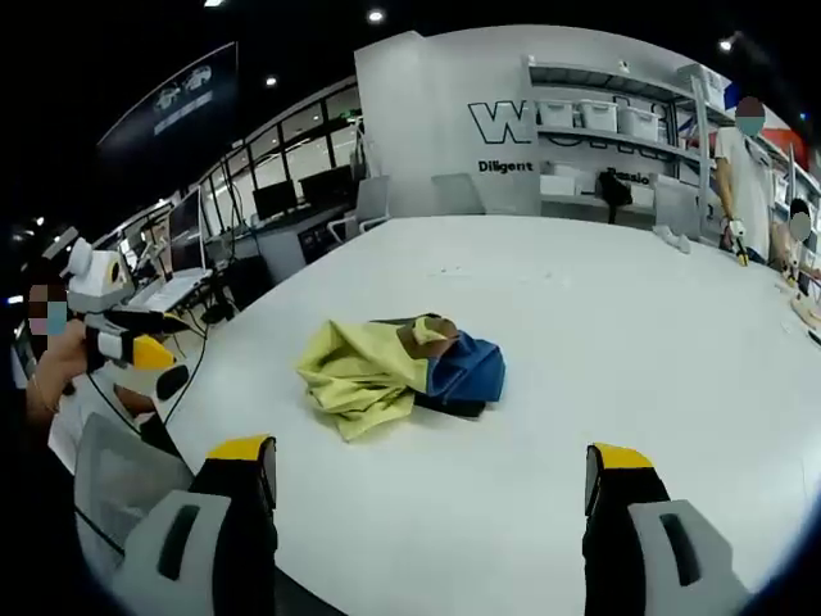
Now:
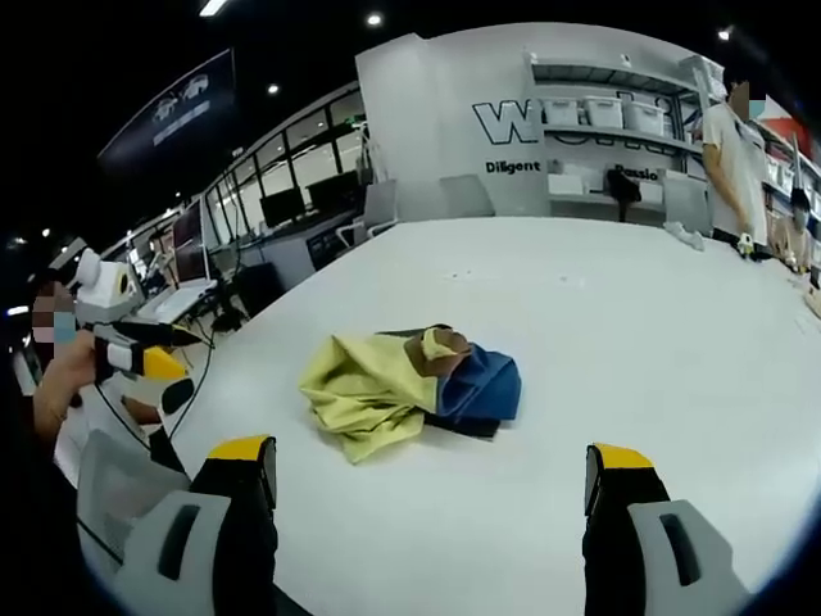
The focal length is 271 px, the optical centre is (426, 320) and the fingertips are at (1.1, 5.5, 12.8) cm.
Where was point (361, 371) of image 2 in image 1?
[356, 354]
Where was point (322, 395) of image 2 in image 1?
[319, 377]
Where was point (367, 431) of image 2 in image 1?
[361, 411]
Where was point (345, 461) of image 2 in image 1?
[339, 439]
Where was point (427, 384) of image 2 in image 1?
[419, 365]
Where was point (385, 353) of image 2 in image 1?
[379, 338]
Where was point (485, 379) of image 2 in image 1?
[472, 363]
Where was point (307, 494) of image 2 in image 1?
[303, 476]
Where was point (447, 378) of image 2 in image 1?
[437, 361]
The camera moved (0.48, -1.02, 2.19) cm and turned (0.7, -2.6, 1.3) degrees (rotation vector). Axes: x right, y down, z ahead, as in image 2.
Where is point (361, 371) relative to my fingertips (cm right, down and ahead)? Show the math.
Same point in image 1: (356, 354)
Lens distortion: small
With the camera's turn undone = (356, 354) rotated by (-0.7, 2.6, -1.3) degrees = (370, 358)
Shift in y = 358 - 371 = -13 px
Pixels from centre = 358 - 320 = 38 px
Depth = (focal length * move down - pixels from centre * move ahead) / shift = (271 * (-1.02) - 38 * 2.19) / (-13) = (-276.42 - 83.22) / (-13) = -359.64 / (-13) = 27.7 cm
Right of the camera ~ -6.8 cm
Down from the camera ~ 5.4 cm
From the fingertips = (right, down, depth) - fingertips = (-6.8, 5.4, 27.7) - (1.1, 5.5, 12.8) = (-7.9, -0.1, 14.9) cm
Between the fingers? no
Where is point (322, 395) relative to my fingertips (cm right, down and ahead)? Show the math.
Same point in image 1: (319, 377)
Lens distortion: too large to triangulate
Estimated depth ~ 26.9 cm
Right of the camera ~ -11.2 cm
Down from the camera ~ 8.1 cm
From the fingertips = (right, down, depth) - fingertips = (-11.2, 8.1, 26.9) - (1.1, 5.5, 12.8) = (-12.3, 2.6, 14.1) cm
Between the fingers? no
